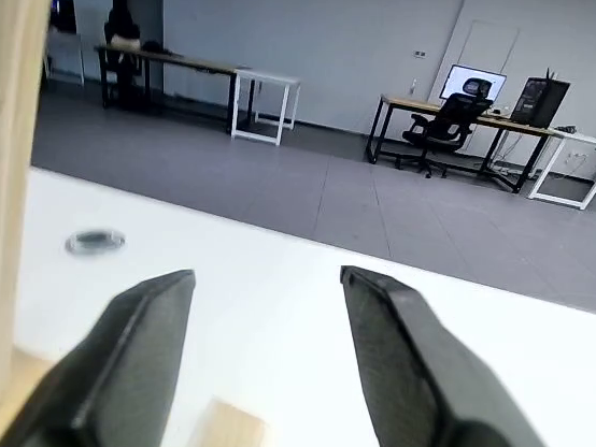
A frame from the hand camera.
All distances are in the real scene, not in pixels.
Distance, pixel 184,229 to pixel 472,286?

13 inches

Estimate how far from the lens pixel 95,337 is.

2 inches

I'd like to know the distance between pixel 95,337 and pixel 84,277.

11 inches

How far does pixel 184,229 lie from the point of view of this shot?

15 inches

does pixel 369,374 exceed 8 inches in distance from the camera

no

I need the depth offset of pixel 266,371 relative to pixel 420,329, please.

7 inches

Pixel 84,277 or pixel 472,286, farther from camera?

pixel 472,286

Can you measure pixel 266,371 to pixel 420,329?

8 inches

